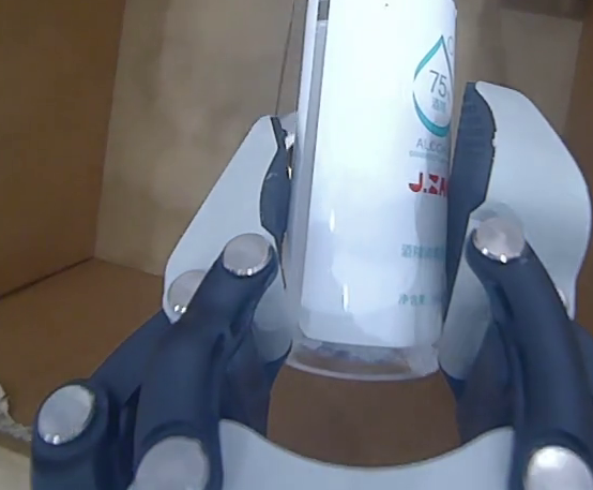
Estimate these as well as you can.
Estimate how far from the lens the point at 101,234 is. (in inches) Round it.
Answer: Close to 15 inches.
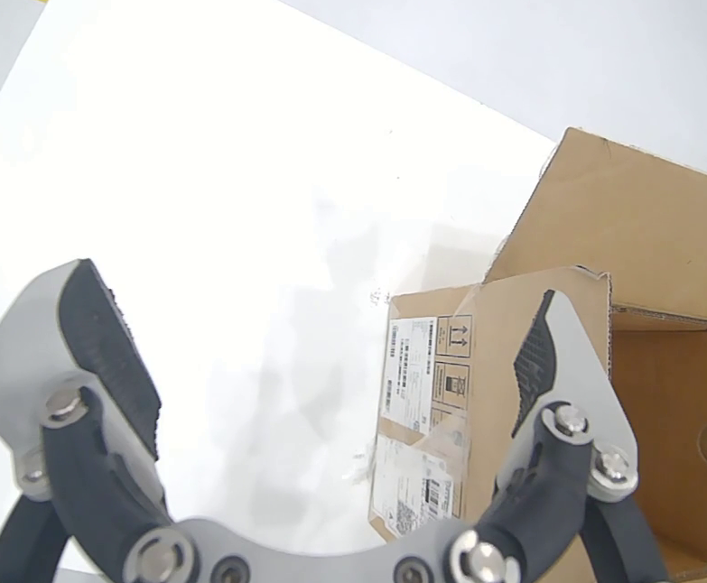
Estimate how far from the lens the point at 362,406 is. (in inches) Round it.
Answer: Close to 18 inches.
